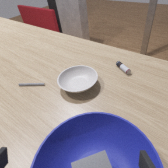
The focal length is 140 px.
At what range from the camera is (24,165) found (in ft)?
0.731

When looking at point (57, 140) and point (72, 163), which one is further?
point (57, 140)

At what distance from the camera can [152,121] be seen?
0.250 metres

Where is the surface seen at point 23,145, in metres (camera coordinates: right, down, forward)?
(-0.106, 0.108, 0.248)

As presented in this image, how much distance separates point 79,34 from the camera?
68.38 inches

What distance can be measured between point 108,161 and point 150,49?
219.4 cm

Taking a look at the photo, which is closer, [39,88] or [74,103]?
[74,103]

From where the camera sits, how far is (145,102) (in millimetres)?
283

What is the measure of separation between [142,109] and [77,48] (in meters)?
0.316

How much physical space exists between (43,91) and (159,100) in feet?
0.877

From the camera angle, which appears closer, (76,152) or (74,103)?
(76,152)

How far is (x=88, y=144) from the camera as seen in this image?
22.8 centimetres

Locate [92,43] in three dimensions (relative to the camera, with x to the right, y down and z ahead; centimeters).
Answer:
(3.2, -15.2, 51.0)

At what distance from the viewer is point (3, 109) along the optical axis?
317 mm

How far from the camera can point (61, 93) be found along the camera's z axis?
1.092 ft

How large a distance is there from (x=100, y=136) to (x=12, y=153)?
0.154 m

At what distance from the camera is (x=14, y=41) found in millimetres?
596
